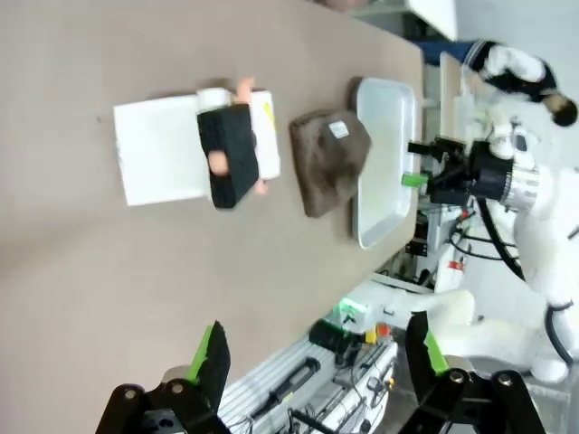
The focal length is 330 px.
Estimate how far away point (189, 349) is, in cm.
41.2
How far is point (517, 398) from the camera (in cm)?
6.9
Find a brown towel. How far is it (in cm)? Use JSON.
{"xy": [330, 140], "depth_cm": 52.0}
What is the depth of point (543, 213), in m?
0.407
